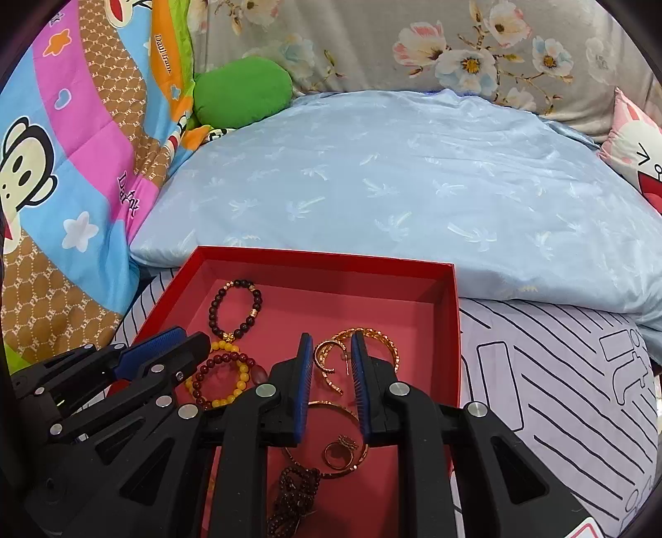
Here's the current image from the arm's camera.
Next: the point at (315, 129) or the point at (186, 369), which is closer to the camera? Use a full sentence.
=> Of the point at (186, 369) and the point at (315, 129), the one nearer the lens is the point at (186, 369).
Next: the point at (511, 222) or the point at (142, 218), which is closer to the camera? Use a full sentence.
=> Of the point at (142, 218) and the point at (511, 222), the one nearer the lens is the point at (511, 222).
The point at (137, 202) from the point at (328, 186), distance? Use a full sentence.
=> The vector from the point at (137, 202) to the point at (328, 186) has a length of 32.2 cm.
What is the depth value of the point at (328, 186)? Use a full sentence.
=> The point at (328, 186) appears at a camera distance of 29.6 cm.
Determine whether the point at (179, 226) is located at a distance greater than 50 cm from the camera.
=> no
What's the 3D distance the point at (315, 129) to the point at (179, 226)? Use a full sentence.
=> distance from the point at (315, 129) to the point at (179, 226) is roughly 35.3 cm
